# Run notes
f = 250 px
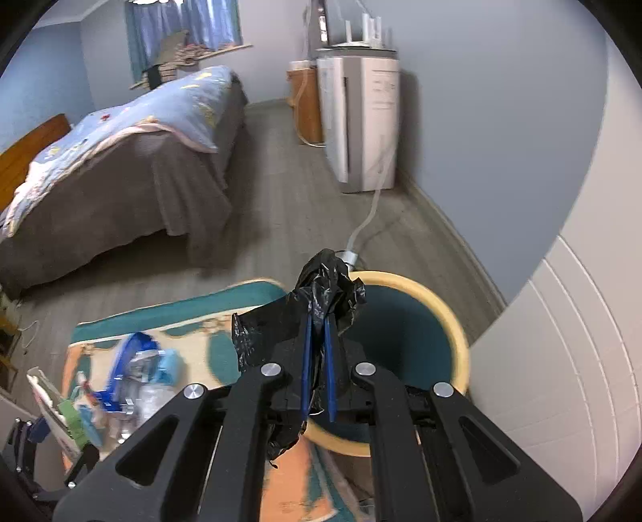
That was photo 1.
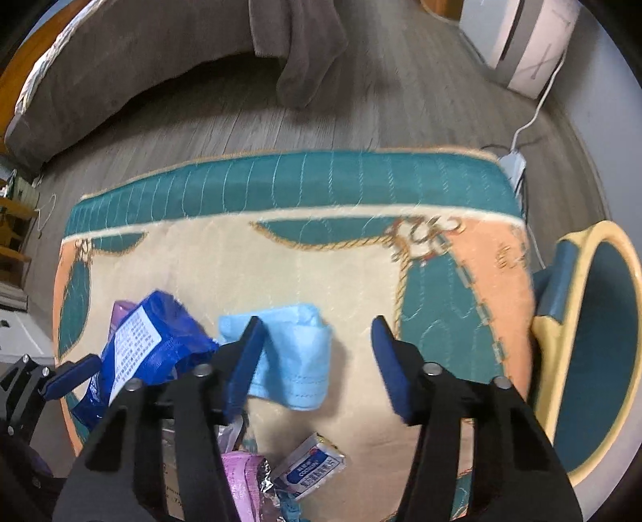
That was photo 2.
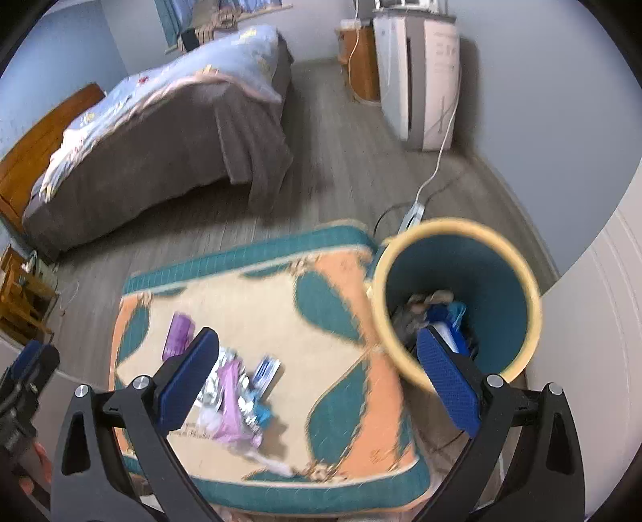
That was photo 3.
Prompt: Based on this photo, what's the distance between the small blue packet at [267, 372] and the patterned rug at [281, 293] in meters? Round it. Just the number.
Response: 0.12

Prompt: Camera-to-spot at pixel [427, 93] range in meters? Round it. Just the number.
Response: 0.67

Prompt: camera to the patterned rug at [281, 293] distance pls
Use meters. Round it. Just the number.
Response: 0.36

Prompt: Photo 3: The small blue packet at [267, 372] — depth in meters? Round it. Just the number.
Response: 0.29

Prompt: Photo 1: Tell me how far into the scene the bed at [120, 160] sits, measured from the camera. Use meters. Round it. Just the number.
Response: 0.52

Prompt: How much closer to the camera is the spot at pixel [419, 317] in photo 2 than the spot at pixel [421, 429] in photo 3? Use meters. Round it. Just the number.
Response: 0.25

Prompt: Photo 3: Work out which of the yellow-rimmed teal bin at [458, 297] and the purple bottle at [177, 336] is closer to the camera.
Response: purple bottle

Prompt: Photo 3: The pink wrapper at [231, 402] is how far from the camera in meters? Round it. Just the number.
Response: 0.23

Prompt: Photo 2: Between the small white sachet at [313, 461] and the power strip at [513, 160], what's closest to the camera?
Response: small white sachet

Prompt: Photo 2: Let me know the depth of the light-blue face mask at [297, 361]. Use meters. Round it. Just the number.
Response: 0.11

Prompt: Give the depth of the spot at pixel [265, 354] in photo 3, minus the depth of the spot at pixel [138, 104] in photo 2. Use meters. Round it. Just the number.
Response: -0.29

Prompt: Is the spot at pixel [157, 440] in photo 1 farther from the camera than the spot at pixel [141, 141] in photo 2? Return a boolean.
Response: false

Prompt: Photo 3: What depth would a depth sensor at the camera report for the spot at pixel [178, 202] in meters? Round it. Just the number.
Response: 0.97

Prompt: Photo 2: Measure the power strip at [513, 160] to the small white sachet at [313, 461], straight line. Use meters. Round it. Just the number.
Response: 0.53

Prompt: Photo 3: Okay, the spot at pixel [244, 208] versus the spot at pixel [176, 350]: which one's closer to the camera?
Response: spot at pixel [176, 350]

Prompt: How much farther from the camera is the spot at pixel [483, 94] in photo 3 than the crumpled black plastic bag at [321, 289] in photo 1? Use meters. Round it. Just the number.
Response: 0.43

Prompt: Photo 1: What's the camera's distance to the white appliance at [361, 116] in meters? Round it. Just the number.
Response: 0.76

